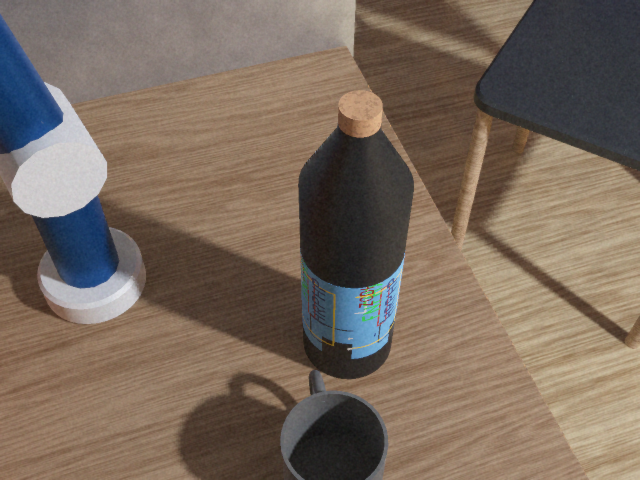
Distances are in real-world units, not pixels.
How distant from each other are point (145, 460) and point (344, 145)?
35.2 cm

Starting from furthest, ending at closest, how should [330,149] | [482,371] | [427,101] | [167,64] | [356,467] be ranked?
[427,101]
[167,64]
[482,371]
[356,467]
[330,149]

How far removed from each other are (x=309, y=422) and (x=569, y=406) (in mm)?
880

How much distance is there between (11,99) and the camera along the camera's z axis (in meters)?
0.568

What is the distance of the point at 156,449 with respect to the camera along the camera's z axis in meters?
0.699

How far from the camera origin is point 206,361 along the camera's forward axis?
0.754 metres

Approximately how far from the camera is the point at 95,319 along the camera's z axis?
77.1 cm

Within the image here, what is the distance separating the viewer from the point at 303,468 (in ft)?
2.244

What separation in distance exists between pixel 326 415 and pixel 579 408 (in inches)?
34.64

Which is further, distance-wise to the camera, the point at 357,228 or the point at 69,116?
the point at 69,116

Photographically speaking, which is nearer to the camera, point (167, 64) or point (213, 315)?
point (213, 315)

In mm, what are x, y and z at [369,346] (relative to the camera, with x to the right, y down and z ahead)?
(45, 97, 700)

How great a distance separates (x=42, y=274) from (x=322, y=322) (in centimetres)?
30.0

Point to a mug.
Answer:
(333, 437)

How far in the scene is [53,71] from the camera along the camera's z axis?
93.5cm

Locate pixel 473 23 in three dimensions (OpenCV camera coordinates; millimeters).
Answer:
(417, -589, 2100)

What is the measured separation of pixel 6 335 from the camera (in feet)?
2.532

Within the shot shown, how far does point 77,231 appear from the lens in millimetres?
699
